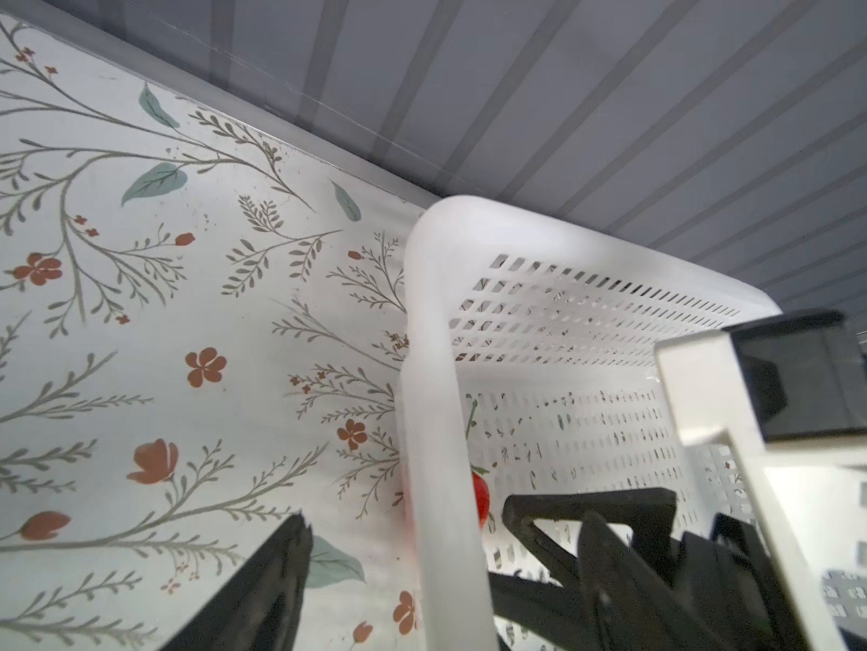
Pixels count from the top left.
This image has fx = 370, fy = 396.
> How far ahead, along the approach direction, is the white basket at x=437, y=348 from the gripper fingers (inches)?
~1.1 in
